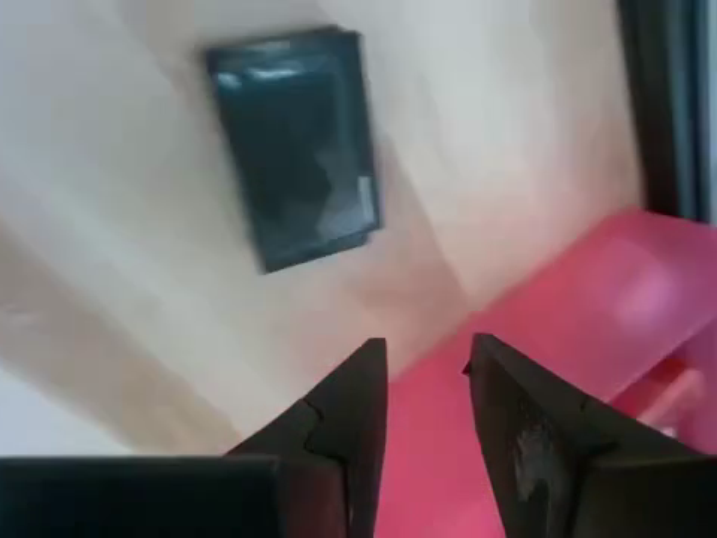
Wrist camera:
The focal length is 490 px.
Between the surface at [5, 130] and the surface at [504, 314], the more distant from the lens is the surface at [504, 314].
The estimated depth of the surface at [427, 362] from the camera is 20.2 cm.
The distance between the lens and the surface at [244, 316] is 16.9 cm.
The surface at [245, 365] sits 17.8 cm from the camera.
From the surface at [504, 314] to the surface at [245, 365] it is 10.5 cm.
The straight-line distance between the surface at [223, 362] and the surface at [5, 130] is 9.3 cm.
